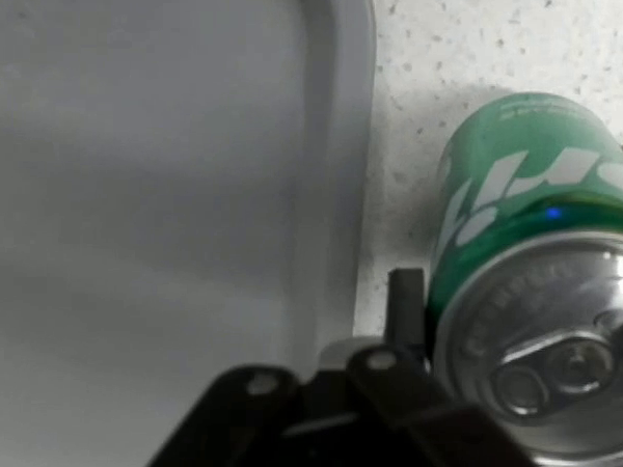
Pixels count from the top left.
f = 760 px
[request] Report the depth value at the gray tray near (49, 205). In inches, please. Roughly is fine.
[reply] Roughly 10 inches.
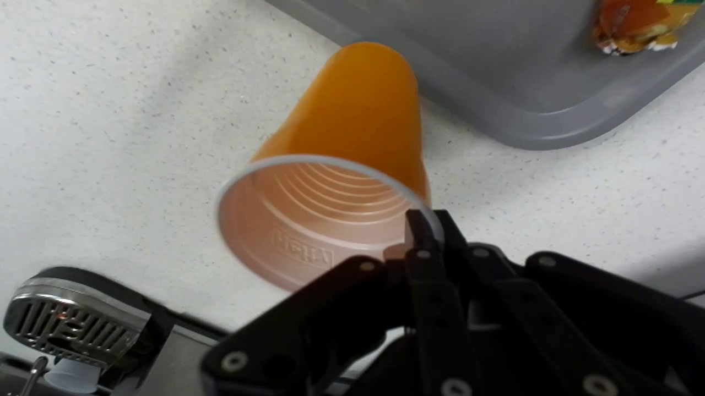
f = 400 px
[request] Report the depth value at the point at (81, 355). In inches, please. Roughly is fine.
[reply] Roughly 21 inches.
